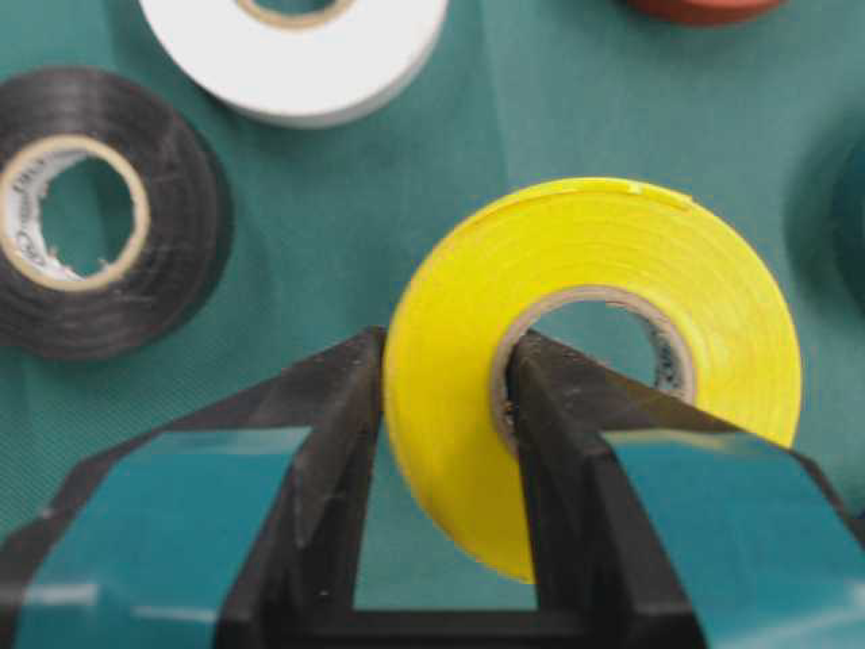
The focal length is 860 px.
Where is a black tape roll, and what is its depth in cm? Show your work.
Pixel: (56, 108)
Edge pixels: (114, 75), (114, 354)
Apparent size = 354 - 75 = 279 px
Physical size ≈ 6.7 cm
Depth = focal length * physical size / apparent size = 860 * 6.7 / 279 = 20.7 cm
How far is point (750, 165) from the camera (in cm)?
22.8
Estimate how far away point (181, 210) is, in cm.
20.6
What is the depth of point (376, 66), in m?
0.20
